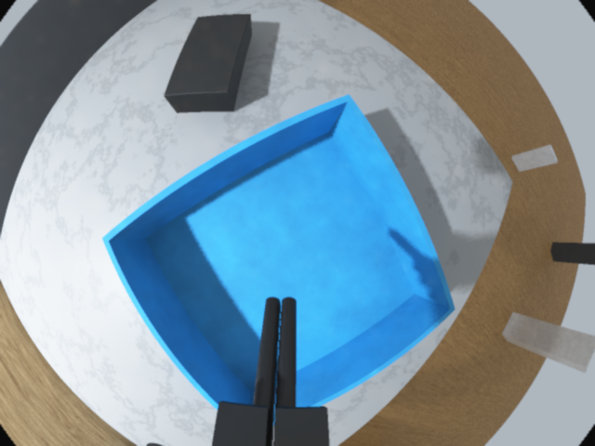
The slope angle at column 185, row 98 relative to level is 89°.
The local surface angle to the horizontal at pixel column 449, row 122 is 0°.
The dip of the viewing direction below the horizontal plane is 83°.
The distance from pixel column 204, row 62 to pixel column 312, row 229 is 232 mm.
